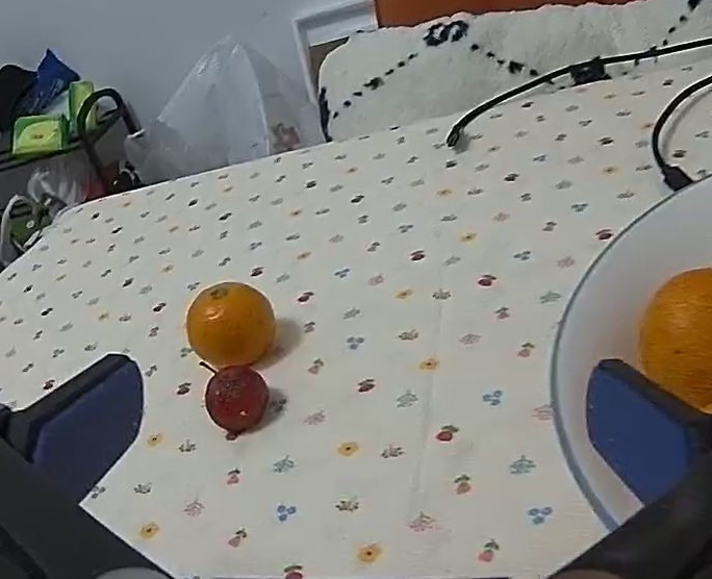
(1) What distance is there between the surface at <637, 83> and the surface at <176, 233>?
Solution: Around 29.4 centimetres.
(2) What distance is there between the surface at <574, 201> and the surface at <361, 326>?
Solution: Around 11.7 centimetres.
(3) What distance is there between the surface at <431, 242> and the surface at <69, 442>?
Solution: Around 27.7 centimetres.
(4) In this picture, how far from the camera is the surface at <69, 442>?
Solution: Around 10.8 centimetres.
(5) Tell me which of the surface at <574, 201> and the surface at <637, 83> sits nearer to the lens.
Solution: The surface at <574, 201>.
